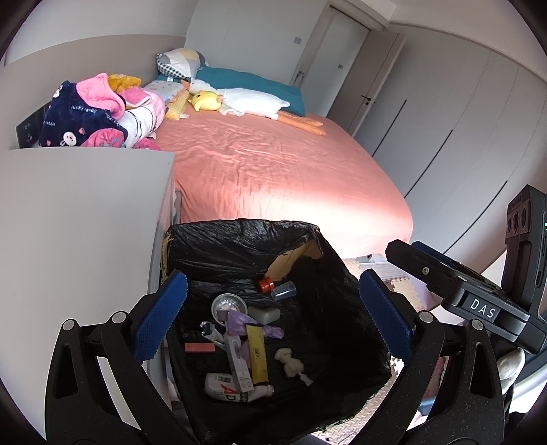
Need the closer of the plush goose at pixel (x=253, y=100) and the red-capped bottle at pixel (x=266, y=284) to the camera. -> the red-capped bottle
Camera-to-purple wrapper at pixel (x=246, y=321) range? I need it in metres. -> roughly 0.423 m
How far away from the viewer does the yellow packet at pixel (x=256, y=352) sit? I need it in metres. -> roughly 0.368 m
